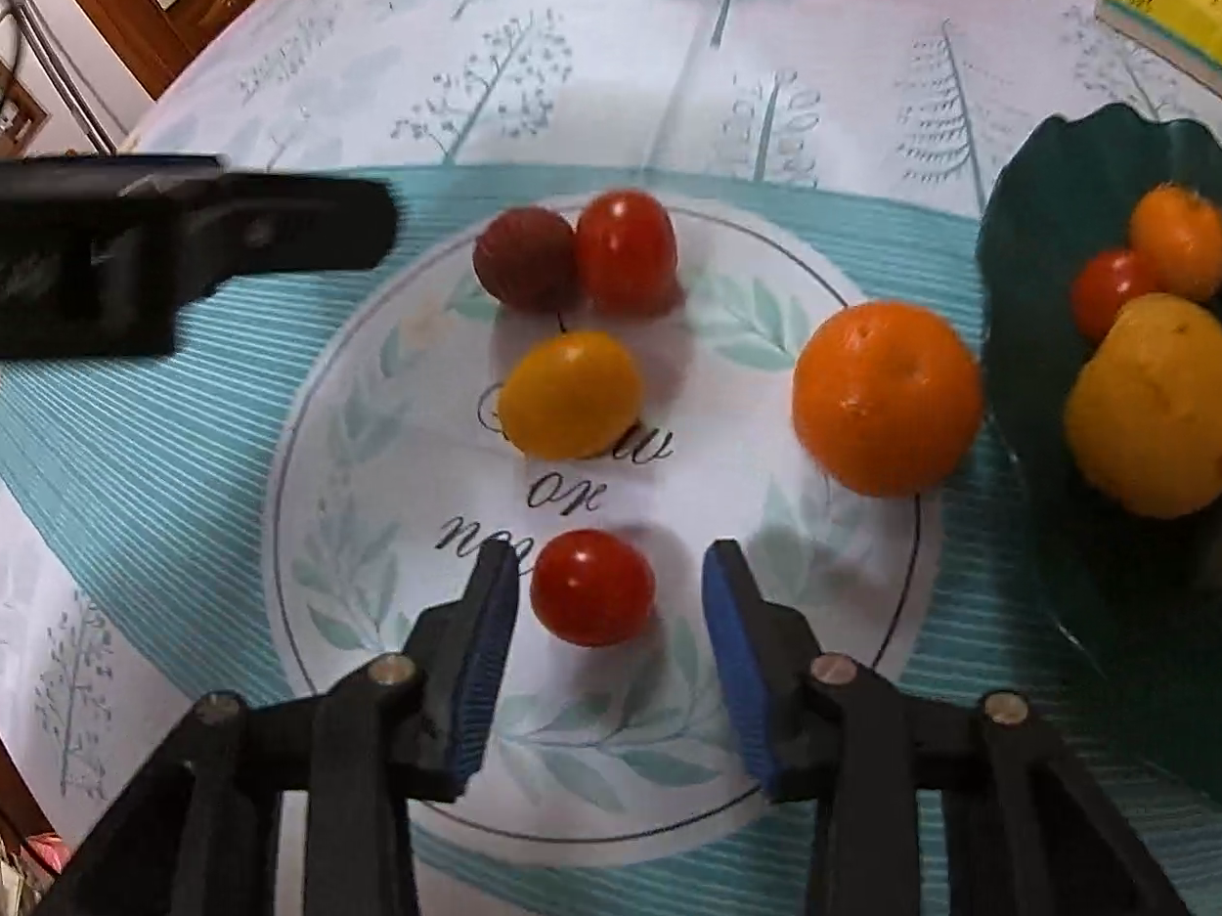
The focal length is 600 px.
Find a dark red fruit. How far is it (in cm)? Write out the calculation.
Pixel: (525, 258)
Endpoints: (472, 261), (577, 261)
Size in the image = 577 - 472 = 105 px
Real size: about 3.0 cm
Depth = focal length * real size / size in the image = 600 * 3.0 / 105 = 17.1 cm
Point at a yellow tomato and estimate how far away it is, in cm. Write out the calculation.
Pixel: (572, 393)
Endpoints: (520, 450), (624, 346)
Size in the image = sqrt((624 - 520)^2 + (450 - 346)^2) = 147 px
Real size: about 3.5 cm
Depth = focal length * real size / size in the image = 600 * 3.5 / 147 = 14.3 cm
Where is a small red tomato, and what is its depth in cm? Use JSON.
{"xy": [593, 588], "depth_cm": 12.1}
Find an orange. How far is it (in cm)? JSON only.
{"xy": [885, 398], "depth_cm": 11.3}
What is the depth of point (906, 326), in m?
0.117
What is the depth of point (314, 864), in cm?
4.1
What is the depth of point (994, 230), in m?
0.133
